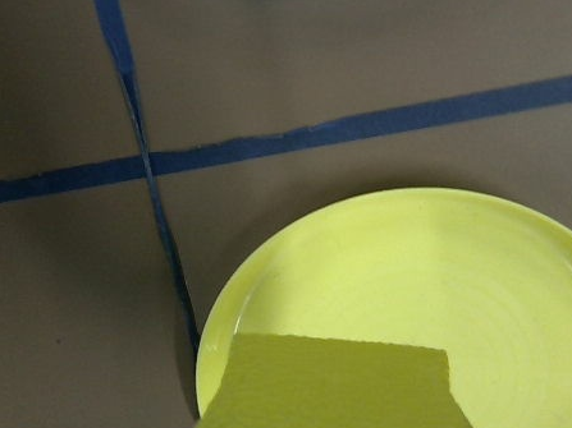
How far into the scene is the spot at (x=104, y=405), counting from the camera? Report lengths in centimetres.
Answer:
~30 cm
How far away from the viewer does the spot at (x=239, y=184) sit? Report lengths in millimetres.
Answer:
~255 mm
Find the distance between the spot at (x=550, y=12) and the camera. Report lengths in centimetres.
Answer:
~22 cm
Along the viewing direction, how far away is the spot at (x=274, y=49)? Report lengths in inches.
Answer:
~9 in
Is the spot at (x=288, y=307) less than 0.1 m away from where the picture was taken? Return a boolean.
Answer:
False
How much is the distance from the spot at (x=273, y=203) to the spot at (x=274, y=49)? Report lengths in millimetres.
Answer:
~64 mm
